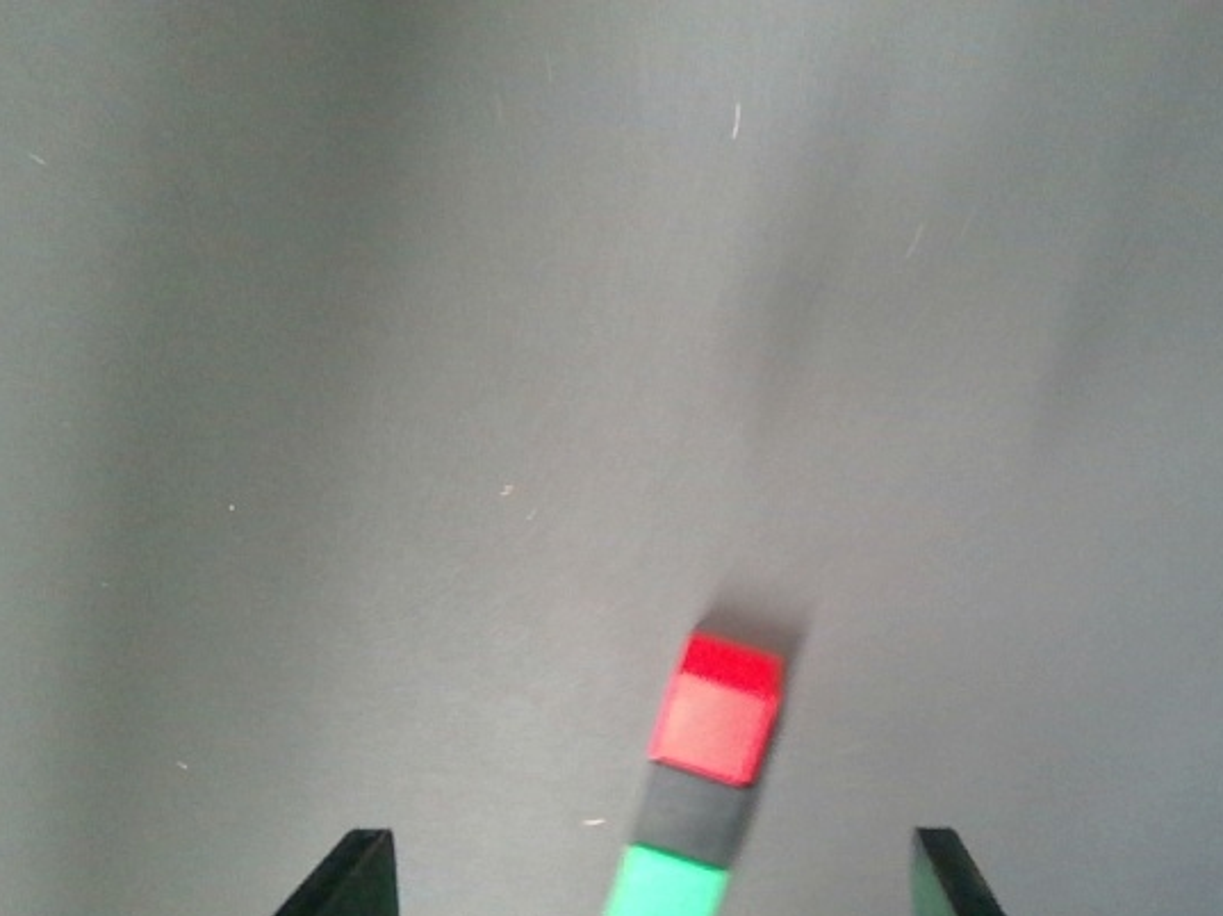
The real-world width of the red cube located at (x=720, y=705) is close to 4cm.
